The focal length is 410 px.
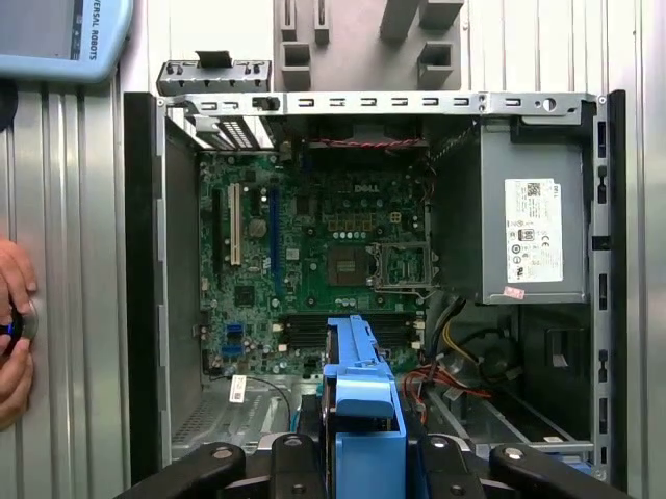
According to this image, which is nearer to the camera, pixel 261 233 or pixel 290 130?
pixel 290 130

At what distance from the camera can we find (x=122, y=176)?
18.08 inches

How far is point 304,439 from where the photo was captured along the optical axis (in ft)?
0.365

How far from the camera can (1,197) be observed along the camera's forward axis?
0.456 meters

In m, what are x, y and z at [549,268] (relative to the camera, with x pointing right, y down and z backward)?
(0.163, 0.010, -0.308)

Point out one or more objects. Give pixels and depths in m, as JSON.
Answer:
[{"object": "blue carrier", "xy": [359, 379], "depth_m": 0.131}]

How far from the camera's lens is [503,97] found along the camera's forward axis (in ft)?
0.958

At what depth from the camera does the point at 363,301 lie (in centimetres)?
44.6

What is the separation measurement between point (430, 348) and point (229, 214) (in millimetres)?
260

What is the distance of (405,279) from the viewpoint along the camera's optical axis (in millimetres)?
444

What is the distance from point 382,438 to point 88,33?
19.48 inches

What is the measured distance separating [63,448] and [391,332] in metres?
0.393

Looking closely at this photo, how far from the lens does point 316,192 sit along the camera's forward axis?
445mm

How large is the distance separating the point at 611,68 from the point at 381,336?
407 mm

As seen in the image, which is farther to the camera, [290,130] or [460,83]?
[460,83]

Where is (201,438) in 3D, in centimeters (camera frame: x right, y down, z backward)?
(-10.7, 14.9, -33.2)

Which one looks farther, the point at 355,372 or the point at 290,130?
the point at 290,130

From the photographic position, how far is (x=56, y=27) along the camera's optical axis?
1.398ft
